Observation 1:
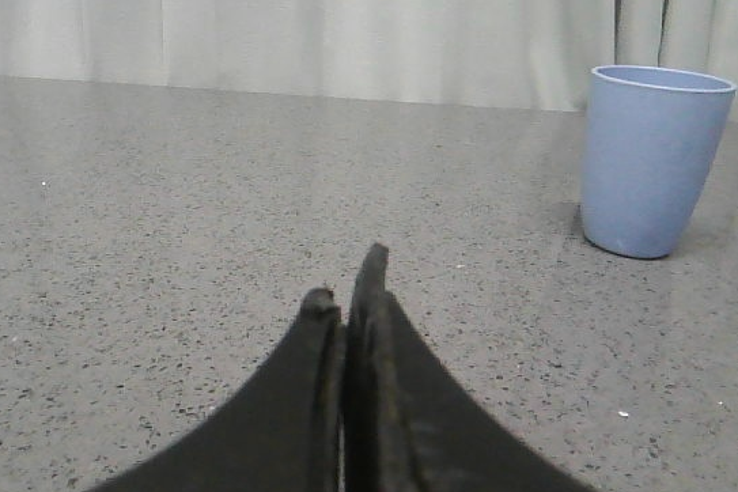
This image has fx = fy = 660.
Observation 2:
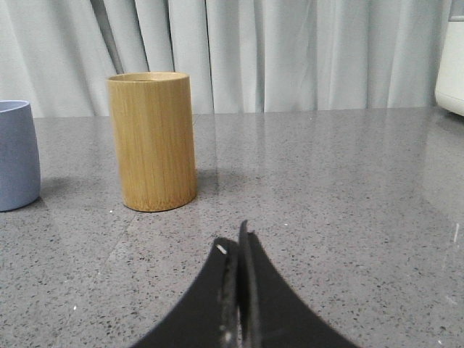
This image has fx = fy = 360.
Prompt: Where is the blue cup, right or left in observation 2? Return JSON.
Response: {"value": "left"}

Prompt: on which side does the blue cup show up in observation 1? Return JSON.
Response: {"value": "right"}

